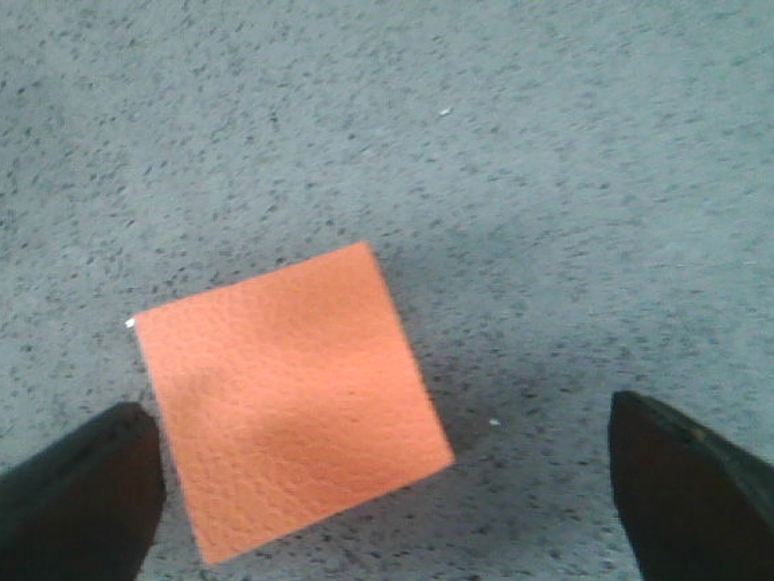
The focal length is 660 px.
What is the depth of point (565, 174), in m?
0.248
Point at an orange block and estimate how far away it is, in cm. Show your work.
Location: (293, 400)
Endpoints: (169, 441), (408, 347)
Apparent size = √((408 − 169)² + (441 − 347)²) = 257 px
Actual size ≈ 5.8 cm
Distance from the camera = focal length × actual size ÷ apparent size = 660 × 5.8 ÷ 257 = 14.9 cm
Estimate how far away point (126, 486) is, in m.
0.089
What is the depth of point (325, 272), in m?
0.163
